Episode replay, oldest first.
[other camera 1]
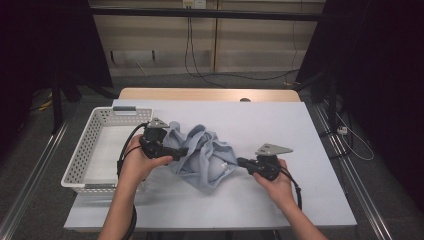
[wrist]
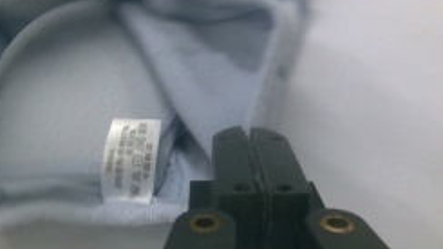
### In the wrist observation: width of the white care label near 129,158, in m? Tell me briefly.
0.019m, roughly.

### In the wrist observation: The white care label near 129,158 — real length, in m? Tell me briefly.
Estimated 0.032m.

